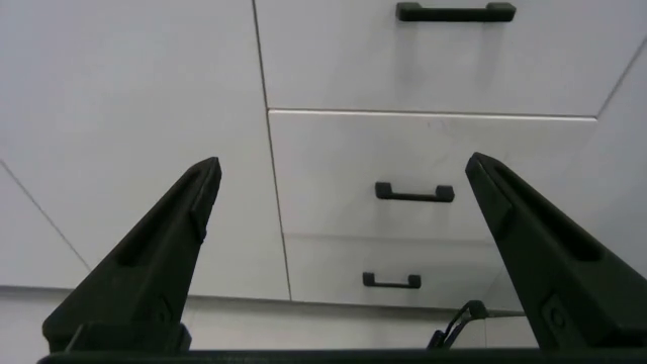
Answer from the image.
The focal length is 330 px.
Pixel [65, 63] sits 0.35 m from the camera.
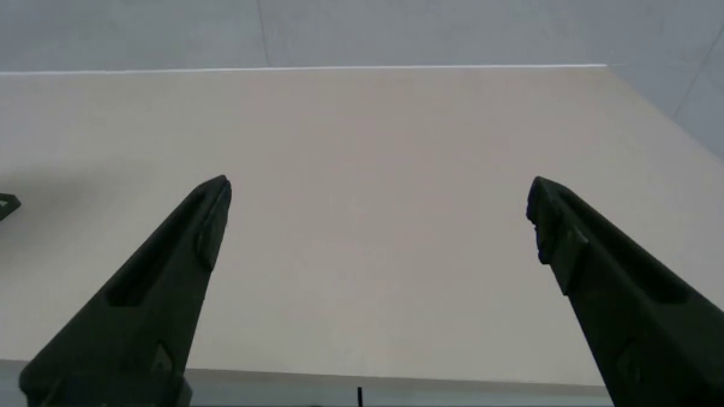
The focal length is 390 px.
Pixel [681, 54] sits 0.71 m from the camera.
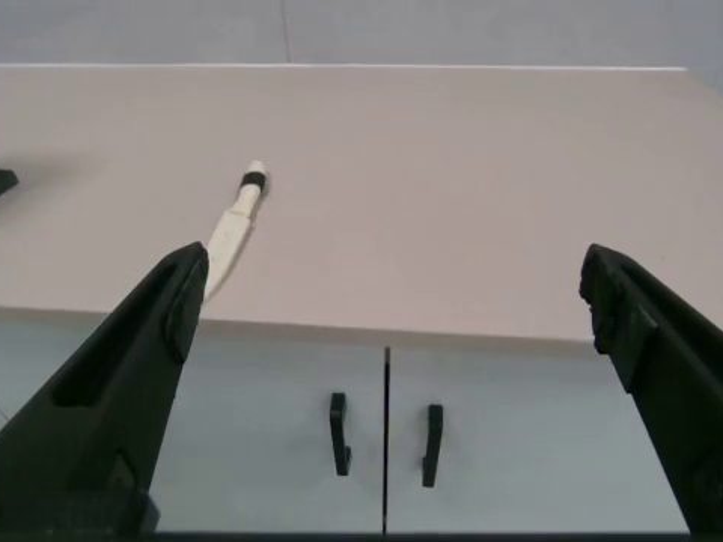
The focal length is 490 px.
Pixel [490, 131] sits 0.53 m from the camera.
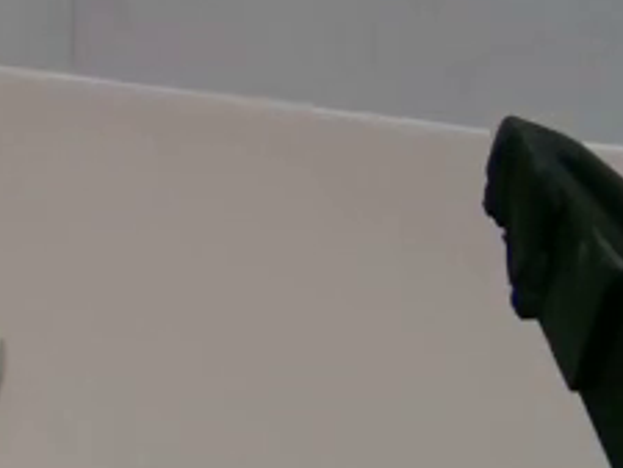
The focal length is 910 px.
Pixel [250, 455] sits 0.44 m from the camera.
